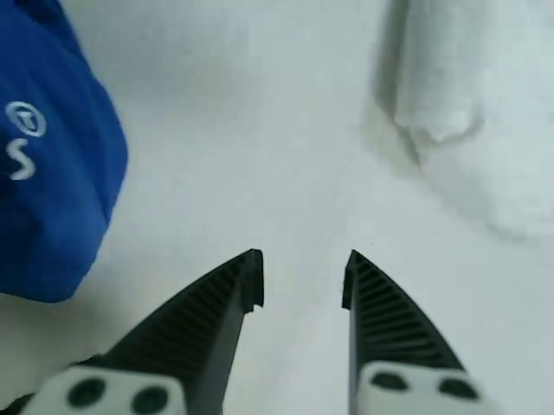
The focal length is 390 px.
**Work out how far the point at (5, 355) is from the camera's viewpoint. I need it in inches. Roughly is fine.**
approximately 8 inches

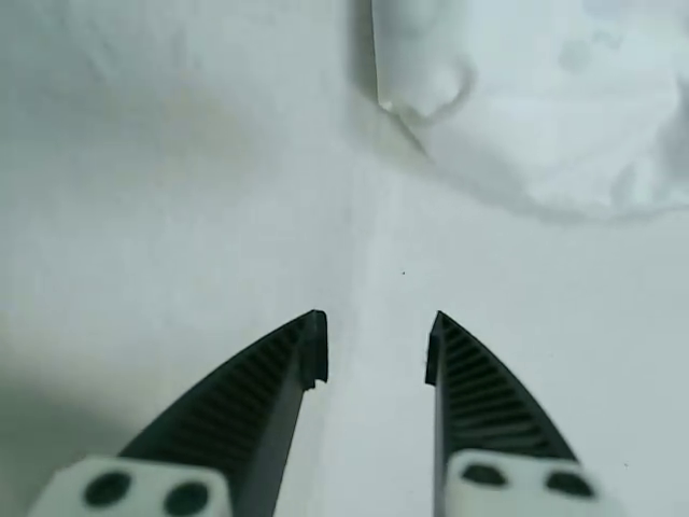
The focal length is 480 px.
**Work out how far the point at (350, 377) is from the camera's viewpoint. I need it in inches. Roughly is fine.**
approximately 9 inches

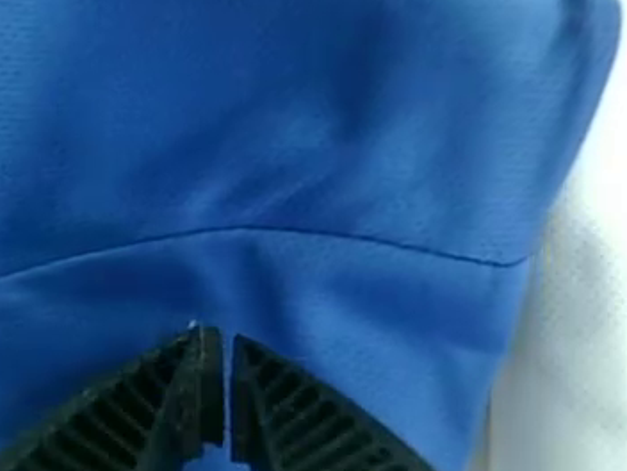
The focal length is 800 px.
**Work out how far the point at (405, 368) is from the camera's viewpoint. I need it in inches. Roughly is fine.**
approximately 5 inches

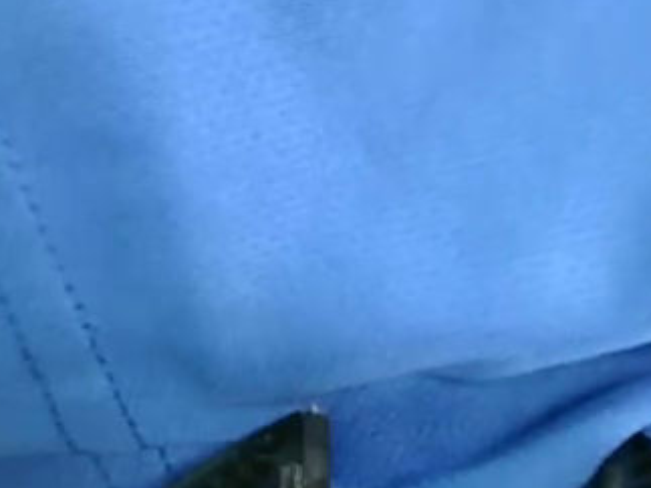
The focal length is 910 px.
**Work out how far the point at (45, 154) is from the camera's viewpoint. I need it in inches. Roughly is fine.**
approximately 4 inches

